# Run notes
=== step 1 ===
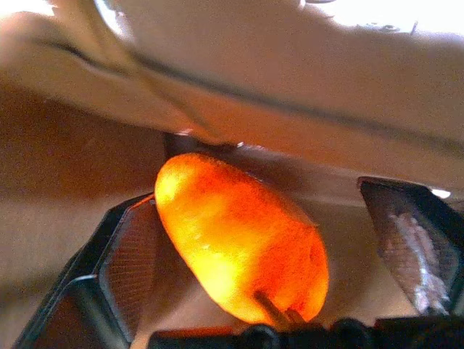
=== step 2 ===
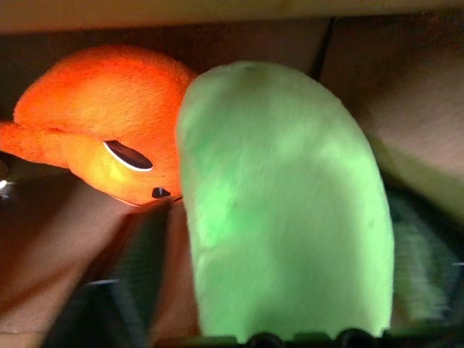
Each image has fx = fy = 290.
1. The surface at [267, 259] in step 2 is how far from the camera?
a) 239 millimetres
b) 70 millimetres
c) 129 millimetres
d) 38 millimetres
b
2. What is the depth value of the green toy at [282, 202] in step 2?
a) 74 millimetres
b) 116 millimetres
a
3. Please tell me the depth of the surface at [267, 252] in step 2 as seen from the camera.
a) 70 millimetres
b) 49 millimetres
a
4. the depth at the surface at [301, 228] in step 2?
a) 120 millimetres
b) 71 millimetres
b
